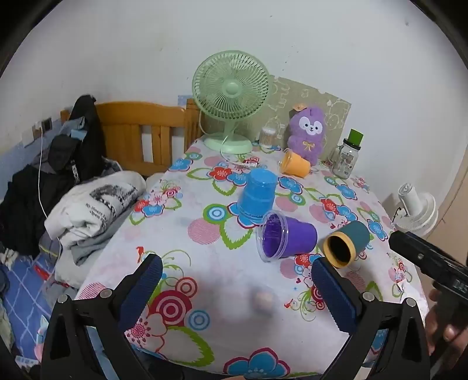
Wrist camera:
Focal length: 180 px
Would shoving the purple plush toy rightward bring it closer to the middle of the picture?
No
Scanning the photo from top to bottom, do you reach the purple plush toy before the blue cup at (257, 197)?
Yes
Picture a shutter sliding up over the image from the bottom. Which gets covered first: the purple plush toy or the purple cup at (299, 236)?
The purple cup
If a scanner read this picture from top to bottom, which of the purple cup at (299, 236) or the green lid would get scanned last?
The purple cup
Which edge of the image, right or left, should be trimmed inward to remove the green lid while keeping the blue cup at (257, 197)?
Right
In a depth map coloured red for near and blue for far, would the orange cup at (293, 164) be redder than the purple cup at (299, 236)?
No
